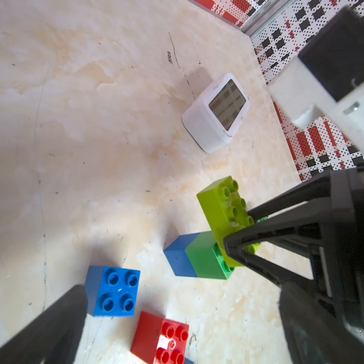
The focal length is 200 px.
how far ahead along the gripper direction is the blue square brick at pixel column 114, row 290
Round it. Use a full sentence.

Projected onto the approach axis, the distance from the fingertips to the blue square brick at pixel column 114, row 290 comes to 4 cm.

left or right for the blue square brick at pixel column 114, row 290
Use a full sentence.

The lateral correction needed for the blue square brick at pixel column 114, row 290 is to the left.

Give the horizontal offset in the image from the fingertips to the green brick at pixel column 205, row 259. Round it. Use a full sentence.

The side-to-side move that centers the gripper on the green brick at pixel column 205, row 259 is 2 cm to the right.

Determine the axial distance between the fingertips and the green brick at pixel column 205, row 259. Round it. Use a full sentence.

Along where the gripper points, the separation between its tips and the green brick at pixel column 205, row 259 is 8 cm.

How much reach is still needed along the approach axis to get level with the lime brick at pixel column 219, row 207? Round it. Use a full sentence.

The axial distance from the jaws to the lime brick at pixel column 219, row 207 is 7 cm.

